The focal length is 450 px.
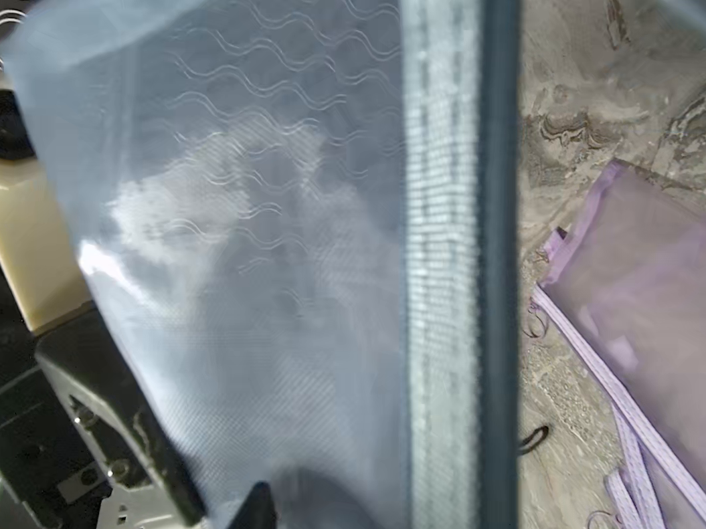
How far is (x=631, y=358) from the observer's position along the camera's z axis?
11.67 inches

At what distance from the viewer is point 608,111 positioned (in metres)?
0.334

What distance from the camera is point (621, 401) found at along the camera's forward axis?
30.1 centimetres

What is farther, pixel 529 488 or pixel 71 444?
pixel 529 488

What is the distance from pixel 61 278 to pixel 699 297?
0.326 m

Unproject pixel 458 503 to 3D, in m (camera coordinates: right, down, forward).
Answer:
(0.015, 0.033, 0.066)

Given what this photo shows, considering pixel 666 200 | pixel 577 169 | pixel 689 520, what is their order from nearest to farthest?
pixel 689 520 → pixel 666 200 → pixel 577 169

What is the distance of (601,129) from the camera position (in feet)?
1.113

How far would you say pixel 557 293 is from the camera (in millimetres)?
365

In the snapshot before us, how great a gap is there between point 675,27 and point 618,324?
0.189 meters

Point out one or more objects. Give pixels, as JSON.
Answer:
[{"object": "pouch", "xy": [256, 207]}]

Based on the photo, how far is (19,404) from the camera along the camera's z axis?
0.506ft

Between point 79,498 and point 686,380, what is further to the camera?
point 686,380

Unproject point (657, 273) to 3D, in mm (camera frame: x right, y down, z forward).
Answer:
(196, 5, 286)

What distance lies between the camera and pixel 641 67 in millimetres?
312

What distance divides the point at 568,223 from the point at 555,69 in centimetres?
13.4

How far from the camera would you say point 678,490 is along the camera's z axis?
0.260 meters

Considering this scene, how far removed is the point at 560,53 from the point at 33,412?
0.436 m
